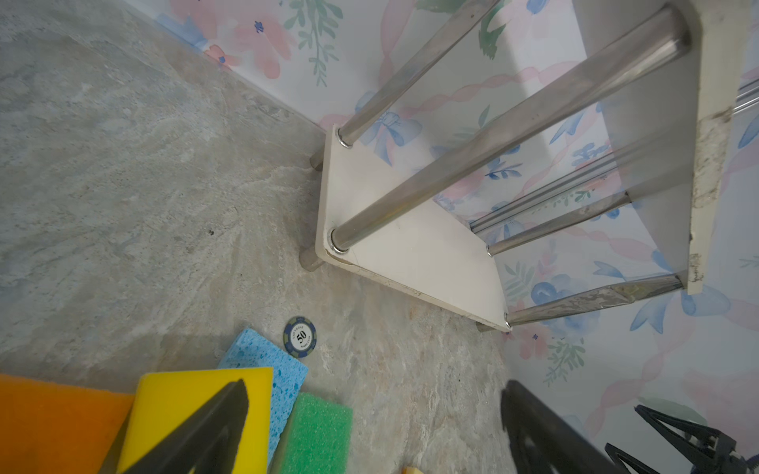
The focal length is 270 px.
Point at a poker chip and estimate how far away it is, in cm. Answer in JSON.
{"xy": [301, 336], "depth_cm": 29.0}
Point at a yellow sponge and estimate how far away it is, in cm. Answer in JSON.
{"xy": [164, 390], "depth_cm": 17.0}
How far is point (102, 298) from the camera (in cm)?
19.4
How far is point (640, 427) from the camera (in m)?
0.539
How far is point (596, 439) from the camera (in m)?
0.580
